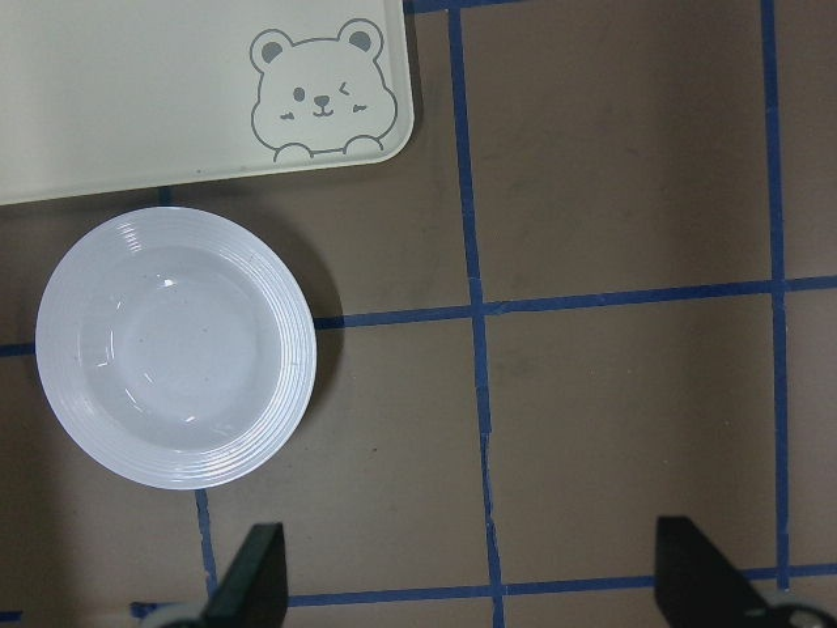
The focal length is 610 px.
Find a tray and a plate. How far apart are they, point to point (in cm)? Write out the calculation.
Tray: at (152, 92), depth: about 48.3 cm
Plate: at (175, 346), depth: about 50.1 cm
Gap in the image plane: about 20.3 cm
Depth gap = 50.1 - 48.3 = 1.8 cm
Distance = sqrt(gap in the image plane^2 + depth gap^2) = sqrt(20.3^2 + 1.8^2) = 20.4 cm
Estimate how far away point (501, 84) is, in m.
0.473
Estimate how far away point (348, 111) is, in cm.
47.8
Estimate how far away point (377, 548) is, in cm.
51.6
